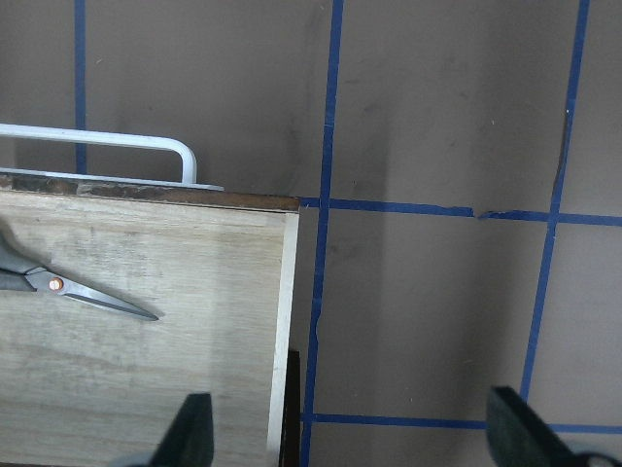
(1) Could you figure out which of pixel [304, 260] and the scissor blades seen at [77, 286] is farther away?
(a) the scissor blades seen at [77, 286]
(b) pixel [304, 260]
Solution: b
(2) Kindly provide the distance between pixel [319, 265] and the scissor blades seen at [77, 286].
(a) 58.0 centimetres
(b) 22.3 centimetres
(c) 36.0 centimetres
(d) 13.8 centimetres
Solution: b
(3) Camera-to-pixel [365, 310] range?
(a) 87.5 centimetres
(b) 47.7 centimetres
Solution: b
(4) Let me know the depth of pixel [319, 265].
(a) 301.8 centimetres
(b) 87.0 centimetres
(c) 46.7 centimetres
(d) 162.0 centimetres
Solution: c
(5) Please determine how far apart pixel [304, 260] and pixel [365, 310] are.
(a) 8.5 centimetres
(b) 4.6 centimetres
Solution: a
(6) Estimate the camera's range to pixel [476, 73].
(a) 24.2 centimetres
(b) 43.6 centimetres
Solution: b
